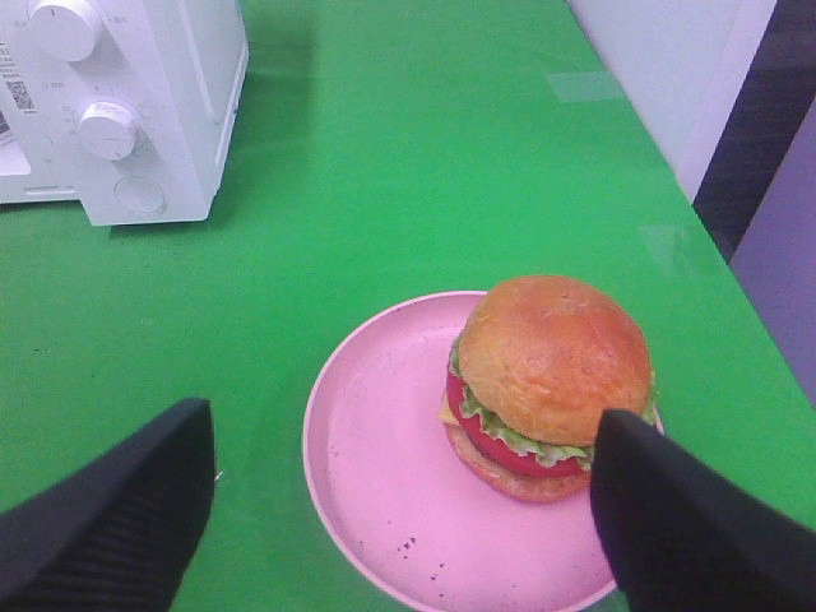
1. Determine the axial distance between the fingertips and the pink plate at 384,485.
19.4 centimeters
